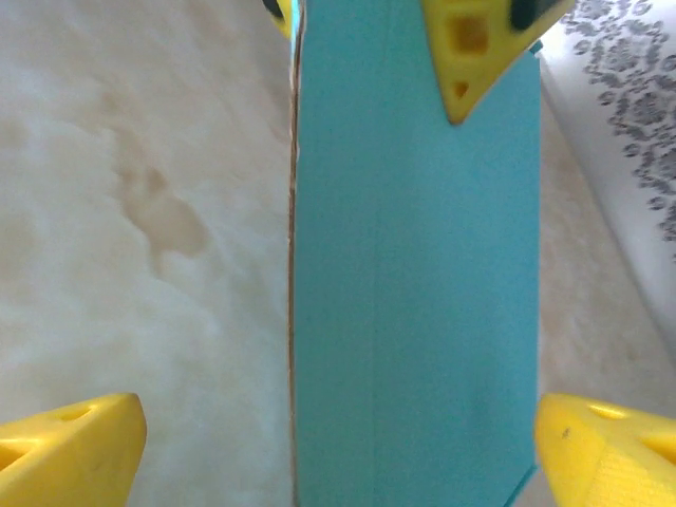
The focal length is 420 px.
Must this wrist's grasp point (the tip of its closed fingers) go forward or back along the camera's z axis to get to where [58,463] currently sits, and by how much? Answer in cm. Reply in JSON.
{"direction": "back", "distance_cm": 2.7}

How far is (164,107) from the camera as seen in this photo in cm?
18.2

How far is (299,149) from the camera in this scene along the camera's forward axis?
73 millimetres

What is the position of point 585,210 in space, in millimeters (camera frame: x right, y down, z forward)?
(247, -47, 411)

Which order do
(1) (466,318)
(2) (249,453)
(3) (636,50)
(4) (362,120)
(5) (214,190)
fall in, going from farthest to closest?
(3) (636,50), (5) (214,190), (2) (249,453), (1) (466,318), (4) (362,120)

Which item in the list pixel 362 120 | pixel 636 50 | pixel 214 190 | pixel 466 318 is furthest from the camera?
pixel 636 50

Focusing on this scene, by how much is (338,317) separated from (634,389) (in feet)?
1.265

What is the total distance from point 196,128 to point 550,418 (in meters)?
0.175

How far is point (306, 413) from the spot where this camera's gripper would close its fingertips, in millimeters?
15

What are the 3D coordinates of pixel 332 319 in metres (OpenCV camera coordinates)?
(-0.001, 0.012, 0.084)

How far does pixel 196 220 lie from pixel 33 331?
70mm

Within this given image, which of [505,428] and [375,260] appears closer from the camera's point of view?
[375,260]

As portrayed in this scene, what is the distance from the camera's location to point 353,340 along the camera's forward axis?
9.0 centimetres

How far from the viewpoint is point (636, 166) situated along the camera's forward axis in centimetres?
42.2

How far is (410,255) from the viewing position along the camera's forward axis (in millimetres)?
104

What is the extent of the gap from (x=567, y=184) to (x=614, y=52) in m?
0.144

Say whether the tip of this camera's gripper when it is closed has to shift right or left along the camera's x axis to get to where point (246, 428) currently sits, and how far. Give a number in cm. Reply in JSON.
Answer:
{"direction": "left", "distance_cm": 3.6}

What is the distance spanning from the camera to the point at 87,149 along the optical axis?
6.20 inches

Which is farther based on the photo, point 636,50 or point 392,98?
point 636,50

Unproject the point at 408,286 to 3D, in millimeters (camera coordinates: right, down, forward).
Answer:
(18, 7, 105)

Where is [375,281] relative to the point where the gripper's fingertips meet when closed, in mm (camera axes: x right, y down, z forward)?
(8, -30, 1)

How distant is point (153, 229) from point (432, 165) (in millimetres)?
112

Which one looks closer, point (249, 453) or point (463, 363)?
point (463, 363)

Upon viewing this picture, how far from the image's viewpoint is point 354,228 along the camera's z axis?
8.7cm

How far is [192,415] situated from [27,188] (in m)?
0.098

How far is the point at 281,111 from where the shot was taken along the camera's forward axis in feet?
0.723

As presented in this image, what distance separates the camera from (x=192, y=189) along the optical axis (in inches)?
7.00
